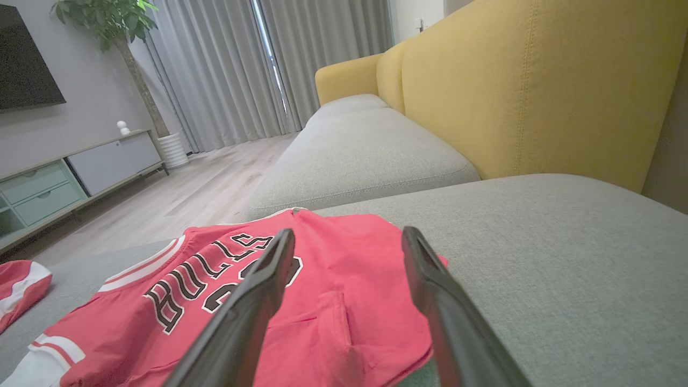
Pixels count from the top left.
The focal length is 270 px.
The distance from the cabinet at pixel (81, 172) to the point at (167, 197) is sixty centimetres.
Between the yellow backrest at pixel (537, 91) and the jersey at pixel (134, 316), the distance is sixty-four centimetres.
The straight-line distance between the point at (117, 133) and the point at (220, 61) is one hundred forty-six centimetres.
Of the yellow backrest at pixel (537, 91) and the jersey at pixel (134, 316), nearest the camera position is the jersey.
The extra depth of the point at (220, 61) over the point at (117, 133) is sixty-four centimetres.
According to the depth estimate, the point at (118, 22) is two hundred forty centimetres from the camera.
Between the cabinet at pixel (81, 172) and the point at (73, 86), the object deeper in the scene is the point at (73, 86).
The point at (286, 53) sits three hundred twenty centimetres from the camera.
